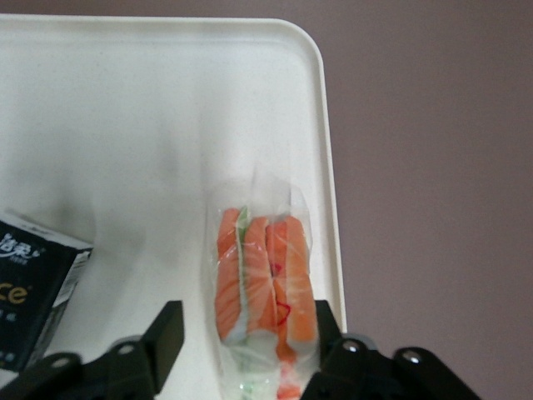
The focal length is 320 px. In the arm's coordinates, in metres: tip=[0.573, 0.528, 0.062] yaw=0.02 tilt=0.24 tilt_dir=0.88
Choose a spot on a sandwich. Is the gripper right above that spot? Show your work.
Sandwich: pixel (262, 287)
Going straight down, the gripper lands at: (250, 310)
Gap right in the picture ~ 0.006 m
Gap up in the picture ~ 0.012 m
Picture right, in the arm's axes = (cos(yaw), sin(yaw)) = (cos(0.02), sin(0.02)) = (1.000, 0.020)
Picture up, in the arm's axes = (-sin(yaw), cos(yaw)) = (-0.020, 1.000)
Move = gap right * picture right + gap up * picture up = 0.006 * (1.000, 0.020) + 0.012 * (-0.020, 1.000) = (0.006, 0.012) m
Goal = tip + move = (0.573, 0.528) + (0.006, 0.012) = (0.579, 0.540) m
Length of the move = sqrt(0.006**2 + 0.012**2) = 0.013 m
Lined up (within 0.02 m)? 0.013 < 0.02, so yes
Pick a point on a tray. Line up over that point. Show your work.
Tray: pixel (321, 125)
Going straight down, the gripper lands at: (250, 310)
Gap right in the picture ~ 0.058 m
Gap up in the picture ~ 0.111 m
Picture right, in the arm's axes = (cos(yaw), sin(yaw)) = (cos(0.02), sin(0.02)) = (1.000, 0.020)
Picture up, in the arm's axes = (-sin(yaw), cos(yaw)) = (-0.020, 1.000)
Move = gap right * picture right + gap up * picture up = 0.058 * (1.000, 0.020) + 0.111 * (-0.020, 1.000) = (0.056, 0.112) m
Goal = tip + move = (0.573, 0.528) + (0.056, 0.112) = (0.629, 0.640) m
Length of the move = sqrt(0.056**2 + 0.112**2) = 0.125 m
Already lined up (within 0.02 m)? 0.125 >= 0.02, so no
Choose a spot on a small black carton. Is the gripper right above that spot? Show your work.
Small black carton: pixel (33, 287)
Going straight down, the gripper lands at: (250, 310)
Gap right in the picture ~ -0.114 m
Gap up in the picture ~ 0.009 m
Picture right, in the arm's axes = (cos(yaw), sin(yaw)) = (cos(0.02), sin(0.02)) = (1.000, 0.020)
Picture up, in the arm's axes = (-sin(yaw), cos(yaw)) = (-0.020, 1.000)
Move = gap right * picture right + gap up * picture up = -0.114 * (1.000, 0.020) + 0.009 * (-0.020, 1.000) = (-0.114, 0.007) m
Goal = tip + move = (0.573, 0.528) + (-0.114, 0.007) = (0.459, 0.535) m
Length of the move = sqrt((-0.114)**2 + 0.007**2) = 0.114 m
Lined up (within 0.02 m)? 0.114 >= 0.02, so no
